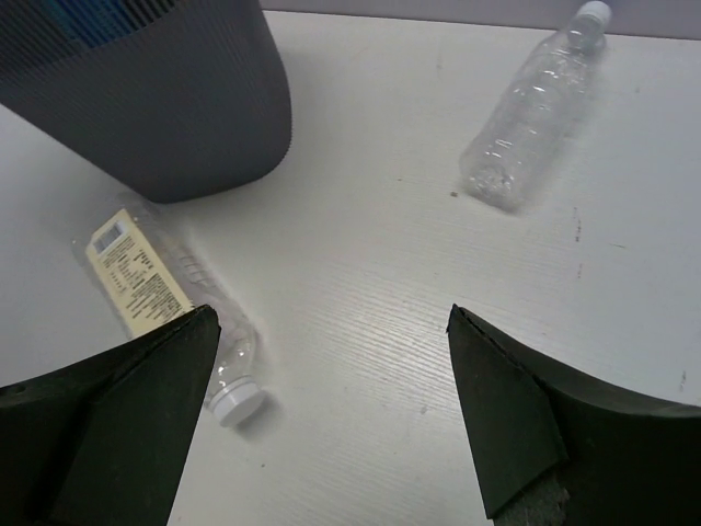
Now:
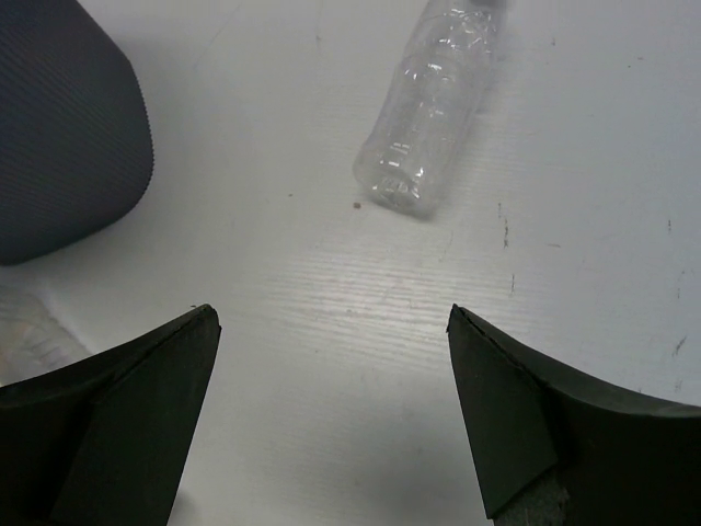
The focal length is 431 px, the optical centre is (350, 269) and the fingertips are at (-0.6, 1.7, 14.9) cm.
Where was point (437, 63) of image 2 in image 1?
[541, 86]
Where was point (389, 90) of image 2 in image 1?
[496, 106]
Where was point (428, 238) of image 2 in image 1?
[510, 228]
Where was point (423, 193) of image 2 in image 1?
[514, 187]
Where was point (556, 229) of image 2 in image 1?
[623, 234]
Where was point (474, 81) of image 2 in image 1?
[568, 109]
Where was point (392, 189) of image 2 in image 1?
[488, 181]
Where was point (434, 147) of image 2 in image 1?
[526, 156]
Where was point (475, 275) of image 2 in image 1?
[545, 263]
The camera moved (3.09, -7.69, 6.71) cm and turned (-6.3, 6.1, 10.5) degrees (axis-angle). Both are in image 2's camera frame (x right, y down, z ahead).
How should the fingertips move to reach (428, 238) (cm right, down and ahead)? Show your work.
In image 1: (510, 228)
Lens distortion: small
Corrected for the turn = (510, 228) rotated by (6.3, -6.1, -10.5) degrees = (448, 158)
Shift in y = 158 - 238 = -80 px
Pixels from centre = 158 - 269 = -111 px
Depth = (focal length * move down - pixels from centre * move ahead) / shift = (431 * (-7.69) - (-111) * 6.71) / (-80) = (-3314.39 - (-744.81)) / (-80) = -2569.58 / (-80) = 32.1 cm
Right of the camera = (x - centre x) * depth / focal length = (428 - 350) * 32.1 / 431 = 5.8 cm
Down from the camera = (y - centre y) * depth / focal length = (238 - 269) * 32.1 / 431 = -2.3 cm
From the fingertips = (right, down, depth) - fingertips = (5.8, -2.3, 32.1) - (-0.6, 1.7, 14.9) = (6.4, -4.0, 17.2) cm
Would closing now pinch that exact spot? no
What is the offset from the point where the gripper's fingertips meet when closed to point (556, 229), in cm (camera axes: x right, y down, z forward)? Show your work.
In image 1: (623, 234)
Lens distortion: small
Corrected for the turn = (623, 234) rotated by (6.3, -6.1, -10.5) degrees = (553, 146)
Shift in y = 146 - 229 = -83 px
Pixels from centre = 146 - 269 = -123 px
Depth = (focal length * move down - pixels from centre * move ahead) / shift = (431 * (-7.69) - (-123) * 6.71) / (-83) = (-3314.39 - (-825.33)) / (-83) = -2489.06 / (-83) = 30.0 cm
Right of the camera = (x - centre x) * depth / focal length = (556 - 350) * 30.0 / 431 = 14.3 cm
Down from the camera = (y - centre y) * depth / focal length = (229 - 269) * 30.0 / 431 = -2.8 cm
From the fingertips = (right, down, depth) - fingertips = (14.3, -2.8, 30.0) - (-0.6, 1.7, 14.9) = (14.9, -4.5, 15.1) cm
Would closing now pinch that exact spot? no
